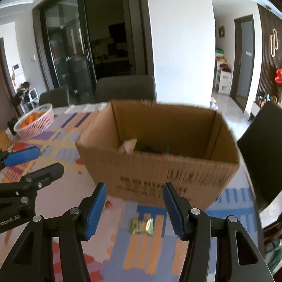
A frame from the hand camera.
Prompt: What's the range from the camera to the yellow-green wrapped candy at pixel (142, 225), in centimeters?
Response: 20.4

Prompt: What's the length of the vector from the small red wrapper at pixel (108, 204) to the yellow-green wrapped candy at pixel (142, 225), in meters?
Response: 0.081

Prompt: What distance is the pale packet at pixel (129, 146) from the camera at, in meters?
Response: 0.315

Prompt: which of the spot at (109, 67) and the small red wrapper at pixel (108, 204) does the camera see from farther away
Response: spot at (109, 67)

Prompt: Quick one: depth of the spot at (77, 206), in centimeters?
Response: 24.8

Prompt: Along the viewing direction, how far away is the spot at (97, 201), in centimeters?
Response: 8.2

